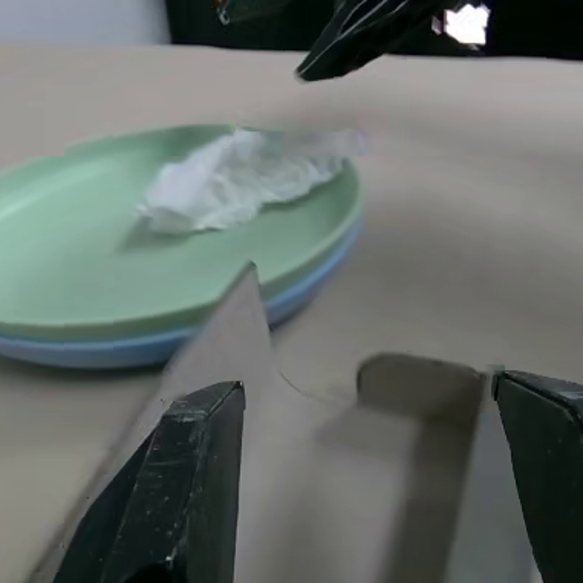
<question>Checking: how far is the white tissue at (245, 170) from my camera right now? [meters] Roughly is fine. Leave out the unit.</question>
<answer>0.31</answer>
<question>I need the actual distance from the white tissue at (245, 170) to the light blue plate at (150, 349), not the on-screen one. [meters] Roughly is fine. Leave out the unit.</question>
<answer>0.13</answer>
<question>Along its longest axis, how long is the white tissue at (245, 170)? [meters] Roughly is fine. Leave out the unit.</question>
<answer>0.10</answer>
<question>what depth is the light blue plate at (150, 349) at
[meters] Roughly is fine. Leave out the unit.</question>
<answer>0.21</answer>
